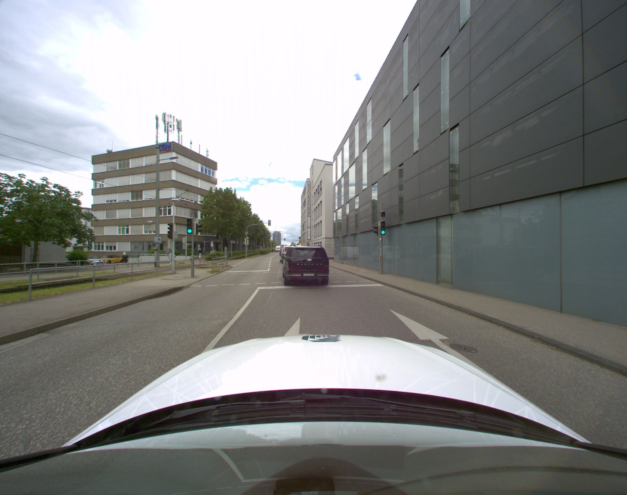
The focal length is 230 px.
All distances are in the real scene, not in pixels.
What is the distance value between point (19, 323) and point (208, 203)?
3703 cm

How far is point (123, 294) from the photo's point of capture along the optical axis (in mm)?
7883

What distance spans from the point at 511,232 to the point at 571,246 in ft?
4.83

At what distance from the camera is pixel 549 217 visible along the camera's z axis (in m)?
5.69

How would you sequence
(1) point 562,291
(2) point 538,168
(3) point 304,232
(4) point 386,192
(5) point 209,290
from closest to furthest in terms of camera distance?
1. (1) point 562,291
2. (2) point 538,168
3. (5) point 209,290
4. (4) point 386,192
5. (3) point 304,232

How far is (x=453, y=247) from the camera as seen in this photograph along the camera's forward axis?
29.1ft

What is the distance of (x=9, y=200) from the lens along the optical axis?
18.5 metres

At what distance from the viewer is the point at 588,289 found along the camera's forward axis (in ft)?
16.3

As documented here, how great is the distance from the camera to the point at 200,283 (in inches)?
436

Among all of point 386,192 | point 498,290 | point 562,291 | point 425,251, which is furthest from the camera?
point 386,192

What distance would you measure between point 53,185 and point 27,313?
860 inches

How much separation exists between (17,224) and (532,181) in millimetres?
32072

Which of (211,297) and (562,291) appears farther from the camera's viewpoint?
(211,297)

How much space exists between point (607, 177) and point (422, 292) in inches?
196

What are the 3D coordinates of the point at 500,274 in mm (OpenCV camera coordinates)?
(5445, 830, 6983)

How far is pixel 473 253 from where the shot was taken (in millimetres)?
7930

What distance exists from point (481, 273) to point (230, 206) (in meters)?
40.6

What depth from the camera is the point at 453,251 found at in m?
8.98

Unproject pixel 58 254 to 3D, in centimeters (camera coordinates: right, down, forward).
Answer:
(-2603, 81, 2357)

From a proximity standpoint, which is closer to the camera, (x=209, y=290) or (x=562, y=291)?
(x=562, y=291)

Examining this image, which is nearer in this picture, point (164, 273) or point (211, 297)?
point (211, 297)

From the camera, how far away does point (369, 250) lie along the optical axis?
17733mm

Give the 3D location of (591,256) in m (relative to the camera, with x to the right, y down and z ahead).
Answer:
(5.73, 0.22, 4.92)
